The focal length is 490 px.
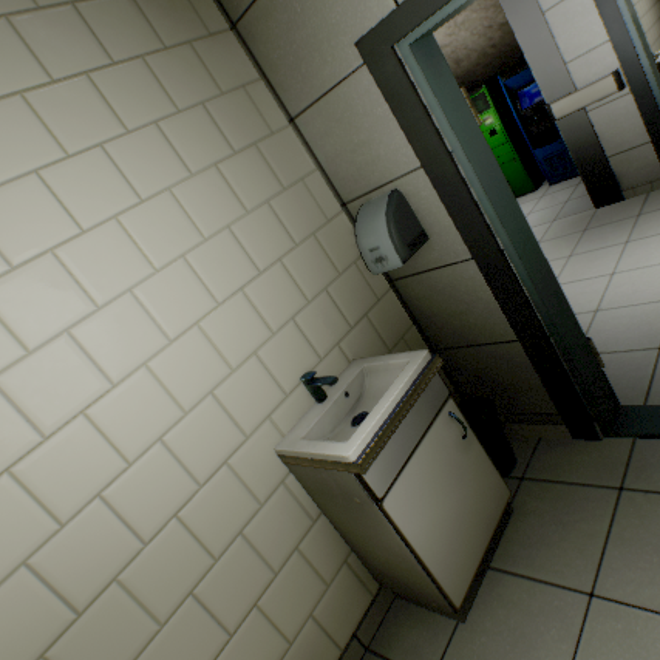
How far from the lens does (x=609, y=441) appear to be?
7.84 feet

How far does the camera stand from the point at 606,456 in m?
2.33

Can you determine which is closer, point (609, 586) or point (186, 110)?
point (609, 586)

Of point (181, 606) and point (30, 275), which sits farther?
point (181, 606)

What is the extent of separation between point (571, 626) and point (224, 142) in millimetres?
2386

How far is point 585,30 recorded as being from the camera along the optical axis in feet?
12.9

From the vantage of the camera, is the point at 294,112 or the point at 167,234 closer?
the point at 167,234

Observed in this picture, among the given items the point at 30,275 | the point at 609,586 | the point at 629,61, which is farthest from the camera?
the point at 629,61

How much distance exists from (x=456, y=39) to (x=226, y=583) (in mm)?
6628

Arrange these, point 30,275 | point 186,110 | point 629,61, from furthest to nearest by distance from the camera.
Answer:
point 629,61 → point 186,110 → point 30,275

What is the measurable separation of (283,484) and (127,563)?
0.63 m

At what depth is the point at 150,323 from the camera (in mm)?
1930

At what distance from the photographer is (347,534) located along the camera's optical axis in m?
2.26

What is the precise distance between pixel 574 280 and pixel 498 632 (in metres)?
2.81

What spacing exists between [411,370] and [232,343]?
29.6 inches

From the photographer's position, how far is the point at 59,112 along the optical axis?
1.82 metres

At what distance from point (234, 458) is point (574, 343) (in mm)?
1621

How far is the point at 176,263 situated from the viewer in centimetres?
201

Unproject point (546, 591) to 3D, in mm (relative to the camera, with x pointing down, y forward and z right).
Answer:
(1042, 2005, 878)

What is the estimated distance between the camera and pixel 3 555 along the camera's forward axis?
63.6 inches

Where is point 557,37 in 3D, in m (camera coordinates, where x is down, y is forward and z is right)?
(-2.65, 4.10, 2.06)

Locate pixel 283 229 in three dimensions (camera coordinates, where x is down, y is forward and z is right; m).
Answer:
(-0.48, 2.33, -0.21)

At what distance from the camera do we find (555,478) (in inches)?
95.1
